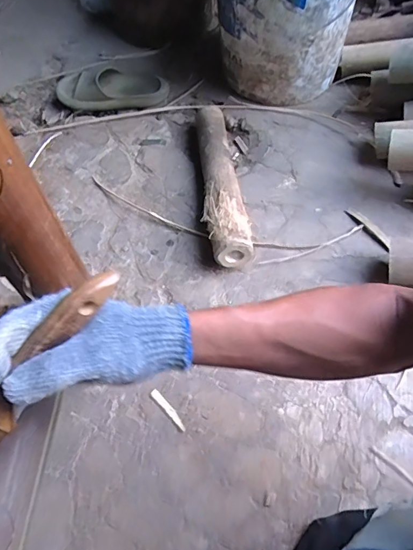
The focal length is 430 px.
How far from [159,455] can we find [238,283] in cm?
28.0

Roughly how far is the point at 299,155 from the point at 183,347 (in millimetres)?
605

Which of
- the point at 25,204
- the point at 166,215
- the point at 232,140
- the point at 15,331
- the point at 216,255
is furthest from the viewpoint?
the point at 232,140

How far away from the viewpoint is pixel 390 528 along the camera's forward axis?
335 mm

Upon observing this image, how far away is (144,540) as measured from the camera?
566 millimetres

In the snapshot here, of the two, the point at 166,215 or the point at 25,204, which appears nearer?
the point at 25,204

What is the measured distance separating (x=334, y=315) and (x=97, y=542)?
0.424m

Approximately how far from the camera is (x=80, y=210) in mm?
825

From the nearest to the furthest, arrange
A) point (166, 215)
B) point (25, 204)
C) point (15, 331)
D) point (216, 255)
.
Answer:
point (15, 331) < point (25, 204) < point (216, 255) < point (166, 215)

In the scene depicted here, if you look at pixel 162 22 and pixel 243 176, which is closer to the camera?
pixel 243 176

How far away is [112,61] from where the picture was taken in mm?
973

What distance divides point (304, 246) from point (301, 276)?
0.053m

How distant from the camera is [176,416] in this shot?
24.84 inches

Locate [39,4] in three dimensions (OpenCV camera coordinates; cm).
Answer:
(-45.0, -72.7, 109.8)

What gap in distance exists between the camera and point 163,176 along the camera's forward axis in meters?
0.850

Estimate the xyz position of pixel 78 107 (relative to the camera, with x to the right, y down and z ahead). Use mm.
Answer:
(-284, -372, 926)

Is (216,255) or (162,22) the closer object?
(216,255)

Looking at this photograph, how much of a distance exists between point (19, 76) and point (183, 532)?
0.987m

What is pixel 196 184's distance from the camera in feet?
2.724

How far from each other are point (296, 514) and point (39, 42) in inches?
44.29

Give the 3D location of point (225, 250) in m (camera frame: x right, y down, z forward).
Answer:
(0.032, -0.040, 0.681)

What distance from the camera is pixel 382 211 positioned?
2.520 ft

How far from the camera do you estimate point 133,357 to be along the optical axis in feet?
1.092
